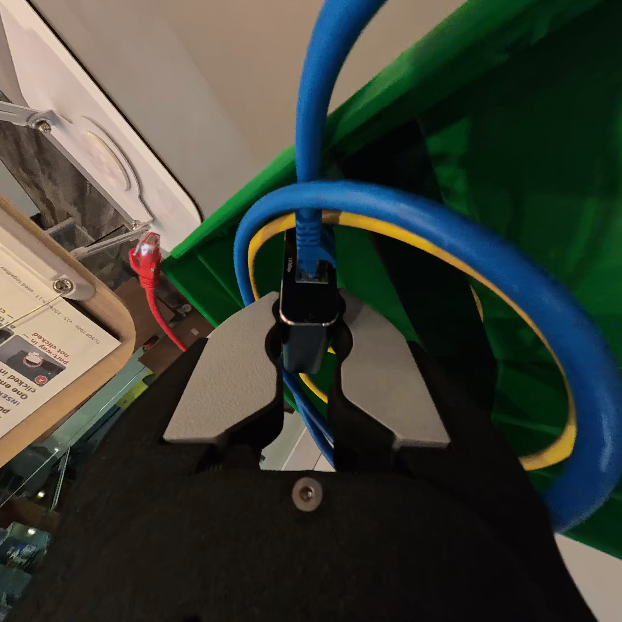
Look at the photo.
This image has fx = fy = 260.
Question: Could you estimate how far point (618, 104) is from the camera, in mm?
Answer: It's 95 mm away.

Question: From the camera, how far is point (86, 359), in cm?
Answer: It's roughly 21.9 cm from the lens.

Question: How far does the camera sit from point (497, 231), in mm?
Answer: Close to 145 mm.

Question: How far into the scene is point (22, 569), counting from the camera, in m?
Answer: I'd say 2.632 m.

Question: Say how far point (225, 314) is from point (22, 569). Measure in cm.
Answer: Roughly 455.6 cm.

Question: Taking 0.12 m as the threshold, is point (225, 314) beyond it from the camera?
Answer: yes

